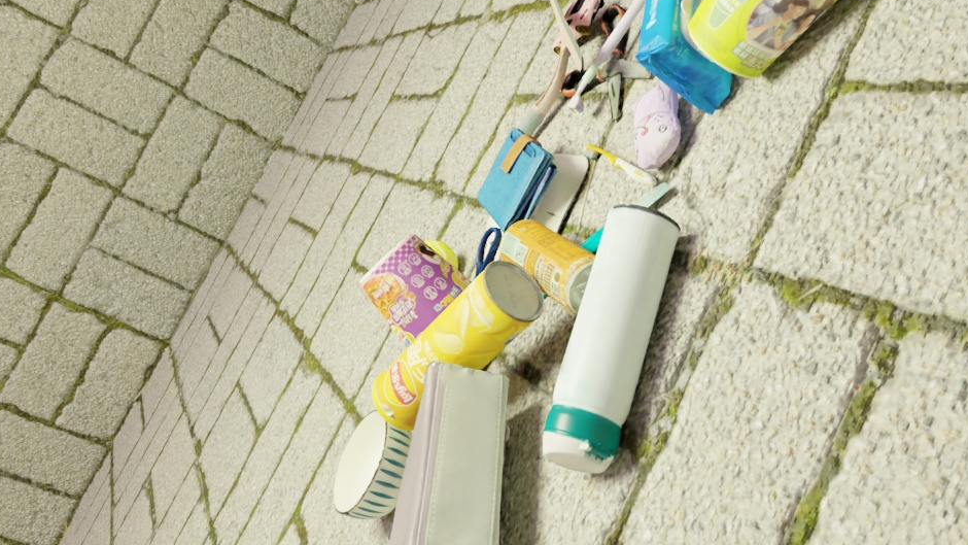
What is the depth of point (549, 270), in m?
0.90
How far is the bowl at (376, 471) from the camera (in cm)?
104.7
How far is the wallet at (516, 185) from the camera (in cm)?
108.6
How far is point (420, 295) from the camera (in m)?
1.01
